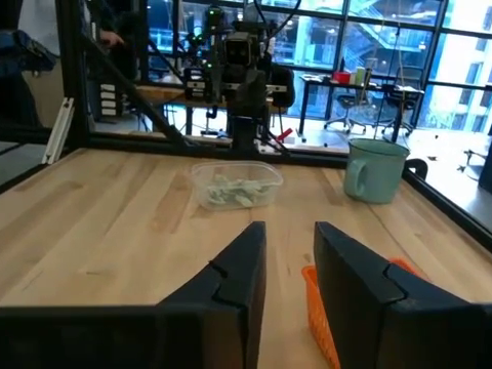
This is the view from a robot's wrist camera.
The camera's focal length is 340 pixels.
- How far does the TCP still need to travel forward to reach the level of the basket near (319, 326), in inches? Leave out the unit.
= 5.0
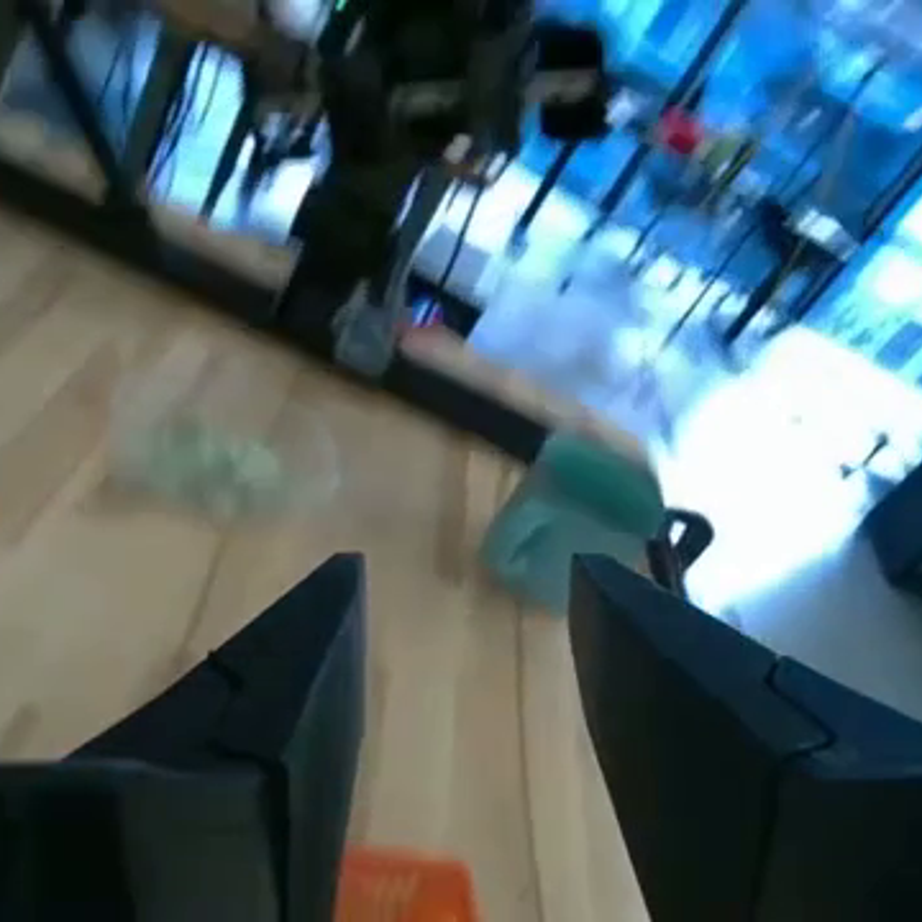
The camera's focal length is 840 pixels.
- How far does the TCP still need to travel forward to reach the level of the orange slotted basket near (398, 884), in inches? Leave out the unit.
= 6.6
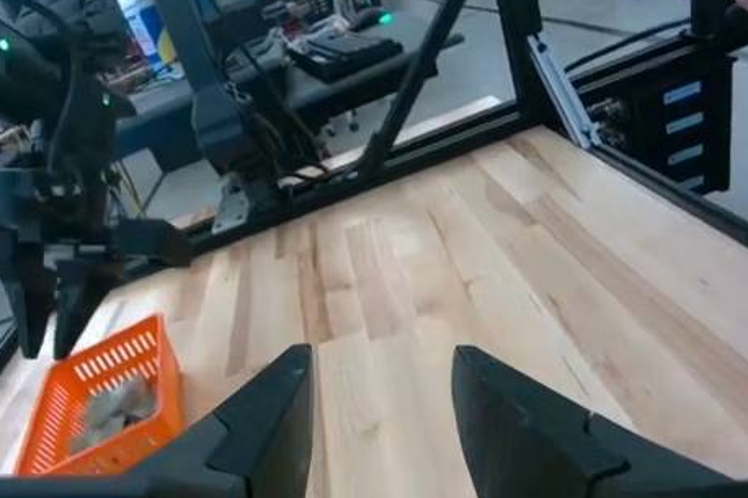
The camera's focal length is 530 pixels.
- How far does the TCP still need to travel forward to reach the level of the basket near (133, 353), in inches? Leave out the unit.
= 13.1
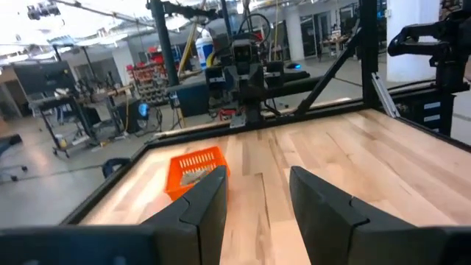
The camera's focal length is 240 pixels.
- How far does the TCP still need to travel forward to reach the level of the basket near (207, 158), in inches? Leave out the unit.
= 14.1
